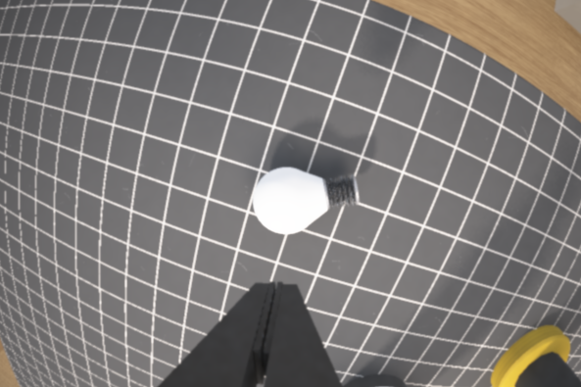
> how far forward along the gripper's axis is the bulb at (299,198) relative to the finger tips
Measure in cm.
That'd be 5.7 centimeters.
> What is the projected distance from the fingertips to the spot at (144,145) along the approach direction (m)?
Roughly 0.091 meters ahead of the tips.
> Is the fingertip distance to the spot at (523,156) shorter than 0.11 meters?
Nope
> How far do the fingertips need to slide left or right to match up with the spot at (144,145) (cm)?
For the spot at (144,145): 9.6 centimeters to the left.
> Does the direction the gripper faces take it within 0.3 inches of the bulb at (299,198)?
Nope
